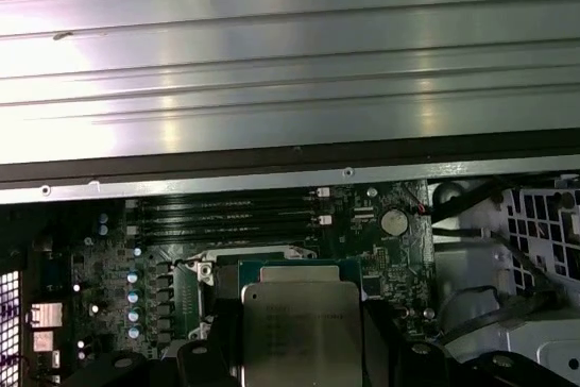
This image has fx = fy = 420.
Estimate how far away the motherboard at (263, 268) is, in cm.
33.0
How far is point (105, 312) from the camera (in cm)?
32.8
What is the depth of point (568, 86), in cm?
36.5
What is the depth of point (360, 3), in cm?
37.7
